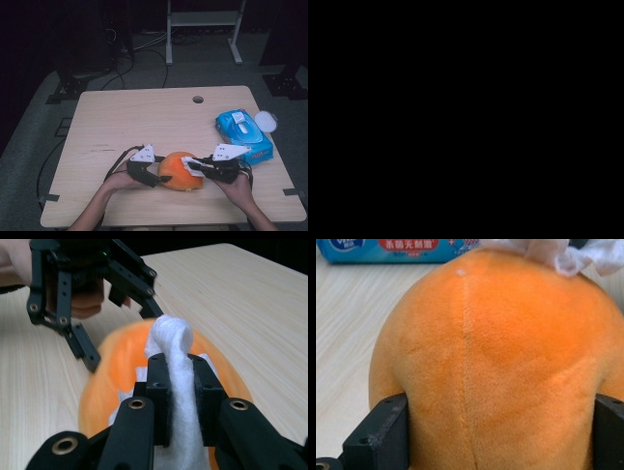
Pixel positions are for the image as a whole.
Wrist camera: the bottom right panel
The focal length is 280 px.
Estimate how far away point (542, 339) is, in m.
0.08
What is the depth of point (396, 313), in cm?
9.4
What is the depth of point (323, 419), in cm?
17.8
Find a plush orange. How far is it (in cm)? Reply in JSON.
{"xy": [503, 385], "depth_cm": 7.5}
